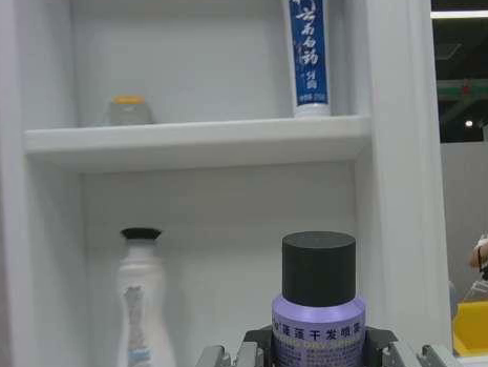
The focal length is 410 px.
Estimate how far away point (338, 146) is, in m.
0.347
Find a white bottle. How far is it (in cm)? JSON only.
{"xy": [145, 364], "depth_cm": 34.4}
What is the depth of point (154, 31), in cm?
40.3
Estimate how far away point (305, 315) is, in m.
0.177
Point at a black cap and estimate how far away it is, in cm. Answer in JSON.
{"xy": [318, 259], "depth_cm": 17.6}
